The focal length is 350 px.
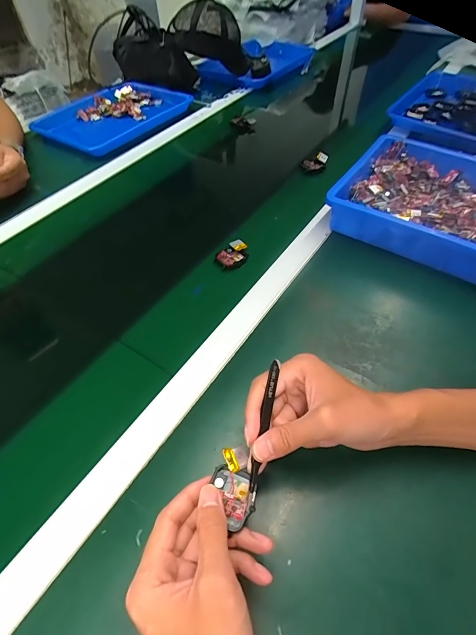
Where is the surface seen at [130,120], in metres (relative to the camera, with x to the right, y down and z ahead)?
(-0.260, -0.476, 0.847)

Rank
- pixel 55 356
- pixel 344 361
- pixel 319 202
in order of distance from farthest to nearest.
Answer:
pixel 55 356 → pixel 319 202 → pixel 344 361

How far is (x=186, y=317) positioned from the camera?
1.588 ft

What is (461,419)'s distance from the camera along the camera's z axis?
306 millimetres

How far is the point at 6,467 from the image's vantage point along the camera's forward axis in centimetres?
35.1

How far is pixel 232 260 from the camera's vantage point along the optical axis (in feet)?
1.693

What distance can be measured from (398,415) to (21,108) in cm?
229.4

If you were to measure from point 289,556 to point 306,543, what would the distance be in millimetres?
19

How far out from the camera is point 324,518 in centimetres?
31.3

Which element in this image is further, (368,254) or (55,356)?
(55,356)

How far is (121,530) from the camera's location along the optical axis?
310 mm

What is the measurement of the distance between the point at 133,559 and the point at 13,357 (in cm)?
78.3

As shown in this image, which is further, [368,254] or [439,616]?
[368,254]

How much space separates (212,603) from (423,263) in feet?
1.561

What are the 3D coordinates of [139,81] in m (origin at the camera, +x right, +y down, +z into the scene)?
(-0.269, -0.642, 0.954)

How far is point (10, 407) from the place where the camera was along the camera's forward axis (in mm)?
831

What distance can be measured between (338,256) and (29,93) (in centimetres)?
208.3

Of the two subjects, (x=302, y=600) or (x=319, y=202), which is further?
(x=319, y=202)

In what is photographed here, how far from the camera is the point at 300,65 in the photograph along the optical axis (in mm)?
1023

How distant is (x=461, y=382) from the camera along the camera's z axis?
1.341 feet

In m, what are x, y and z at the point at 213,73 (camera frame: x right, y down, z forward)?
(-0.065, -0.659, 0.947)

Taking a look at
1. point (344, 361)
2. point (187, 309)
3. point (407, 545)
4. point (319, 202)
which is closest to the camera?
point (407, 545)

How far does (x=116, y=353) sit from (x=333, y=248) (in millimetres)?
352
